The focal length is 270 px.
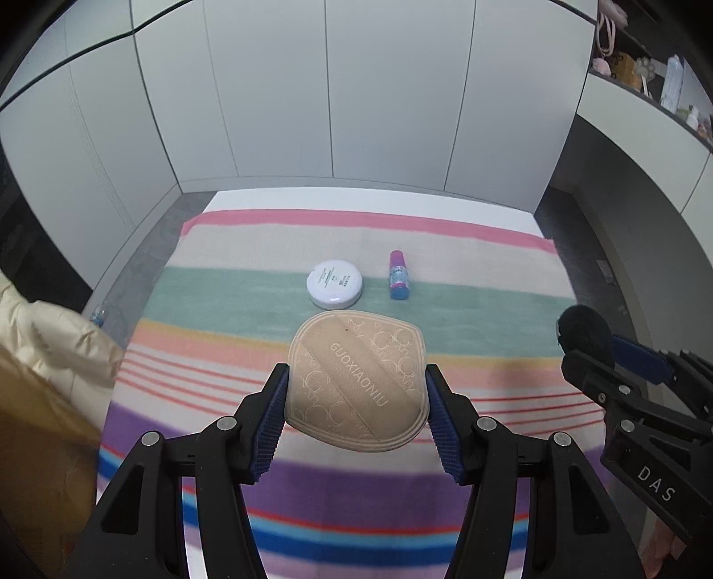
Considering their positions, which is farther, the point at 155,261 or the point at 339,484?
the point at 155,261

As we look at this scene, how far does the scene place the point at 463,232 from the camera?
0.340m

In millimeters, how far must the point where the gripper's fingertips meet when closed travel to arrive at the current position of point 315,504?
135

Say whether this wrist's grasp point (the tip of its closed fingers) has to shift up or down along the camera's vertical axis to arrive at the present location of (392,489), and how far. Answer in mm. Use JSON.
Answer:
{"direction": "down", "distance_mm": 114}

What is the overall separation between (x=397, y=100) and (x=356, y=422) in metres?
0.999

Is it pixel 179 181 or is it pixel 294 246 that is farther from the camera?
pixel 179 181

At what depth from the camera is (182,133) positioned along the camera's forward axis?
928mm

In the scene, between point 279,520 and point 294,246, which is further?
point 294,246

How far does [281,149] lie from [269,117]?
0.157m

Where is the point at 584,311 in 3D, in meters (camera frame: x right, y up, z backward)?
(0.146, -0.006, -0.127)

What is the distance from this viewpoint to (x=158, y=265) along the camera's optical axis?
36.87 inches

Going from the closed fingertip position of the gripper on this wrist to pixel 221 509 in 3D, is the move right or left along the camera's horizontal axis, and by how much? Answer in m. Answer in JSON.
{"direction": "left", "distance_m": 0.029}

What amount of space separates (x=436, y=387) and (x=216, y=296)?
0.264 metres

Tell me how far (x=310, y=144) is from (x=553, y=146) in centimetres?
96.7

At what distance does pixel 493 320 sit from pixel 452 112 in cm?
85.3

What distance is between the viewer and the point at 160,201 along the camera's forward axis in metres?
1.096

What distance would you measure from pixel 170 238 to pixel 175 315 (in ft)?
3.416

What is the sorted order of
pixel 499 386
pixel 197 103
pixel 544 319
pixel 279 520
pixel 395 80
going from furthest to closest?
pixel 197 103, pixel 395 80, pixel 544 319, pixel 499 386, pixel 279 520

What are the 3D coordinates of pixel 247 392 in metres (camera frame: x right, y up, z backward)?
(-0.096, -0.082, -0.223)

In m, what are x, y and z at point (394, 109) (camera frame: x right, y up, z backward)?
(0.142, 0.674, -0.786)

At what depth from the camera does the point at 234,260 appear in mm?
312

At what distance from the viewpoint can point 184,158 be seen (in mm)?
1051

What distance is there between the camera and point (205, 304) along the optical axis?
27.5cm

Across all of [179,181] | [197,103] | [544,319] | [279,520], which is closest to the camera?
[279,520]

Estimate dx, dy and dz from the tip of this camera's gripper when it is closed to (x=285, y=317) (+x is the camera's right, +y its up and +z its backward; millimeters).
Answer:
(-68, 18, -137)

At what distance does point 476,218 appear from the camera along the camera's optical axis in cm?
35.9

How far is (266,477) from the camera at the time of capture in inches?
7.13
